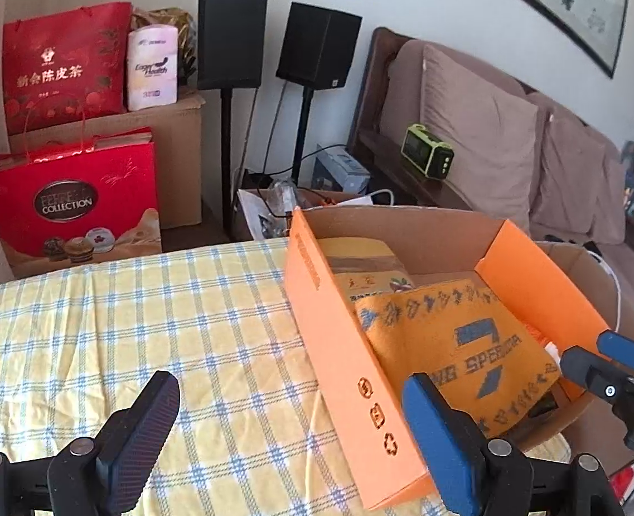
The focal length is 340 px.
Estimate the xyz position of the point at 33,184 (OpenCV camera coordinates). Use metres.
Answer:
(-0.443, -0.129, 0.402)

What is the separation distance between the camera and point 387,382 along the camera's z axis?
17.8 centimetres

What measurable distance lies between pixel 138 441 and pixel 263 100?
997 mm

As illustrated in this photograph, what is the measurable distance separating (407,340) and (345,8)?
1019mm

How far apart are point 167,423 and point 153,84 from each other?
25.06 inches

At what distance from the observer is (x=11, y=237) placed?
42.3 cm

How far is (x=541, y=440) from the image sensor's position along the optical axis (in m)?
0.190

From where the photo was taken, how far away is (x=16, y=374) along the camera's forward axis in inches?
8.05

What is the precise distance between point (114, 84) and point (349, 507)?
0.653m

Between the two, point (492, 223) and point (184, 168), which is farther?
point (184, 168)

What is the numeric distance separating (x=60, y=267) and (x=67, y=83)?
0.336m

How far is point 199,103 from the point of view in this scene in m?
0.579

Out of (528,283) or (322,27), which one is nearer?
(528,283)

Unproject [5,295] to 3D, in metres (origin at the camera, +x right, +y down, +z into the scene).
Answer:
(-0.340, 0.033, 0.263)

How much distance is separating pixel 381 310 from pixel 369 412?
62 mm

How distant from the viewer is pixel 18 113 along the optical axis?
0.380 m

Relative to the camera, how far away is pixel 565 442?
0.829 feet

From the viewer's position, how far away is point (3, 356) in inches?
8.34

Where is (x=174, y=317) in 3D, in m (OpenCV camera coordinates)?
(-0.133, 0.054, 0.301)

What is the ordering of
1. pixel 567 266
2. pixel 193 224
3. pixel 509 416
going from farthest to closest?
pixel 193 224, pixel 567 266, pixel 509 416

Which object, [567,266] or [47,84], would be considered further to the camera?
[567,266]

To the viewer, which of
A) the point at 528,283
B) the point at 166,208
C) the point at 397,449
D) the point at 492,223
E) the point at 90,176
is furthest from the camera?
the point at 166,208

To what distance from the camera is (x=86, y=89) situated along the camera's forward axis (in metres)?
0.431
